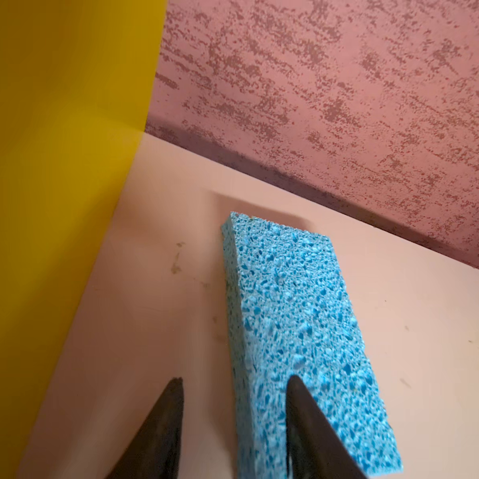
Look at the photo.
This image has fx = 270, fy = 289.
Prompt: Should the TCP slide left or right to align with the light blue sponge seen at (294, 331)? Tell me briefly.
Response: Right, I think.

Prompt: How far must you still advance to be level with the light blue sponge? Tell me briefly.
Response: That'd be 3.7 centimetres.

